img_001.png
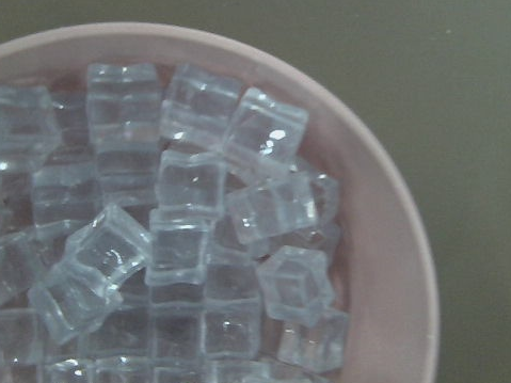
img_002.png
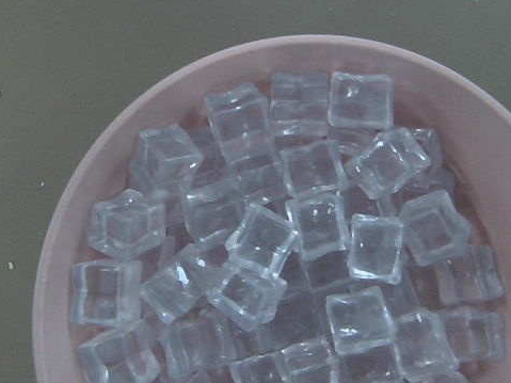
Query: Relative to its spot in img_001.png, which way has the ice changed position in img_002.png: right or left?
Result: left
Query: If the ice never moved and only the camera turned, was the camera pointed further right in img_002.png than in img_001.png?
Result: yes
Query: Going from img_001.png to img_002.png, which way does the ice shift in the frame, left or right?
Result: left
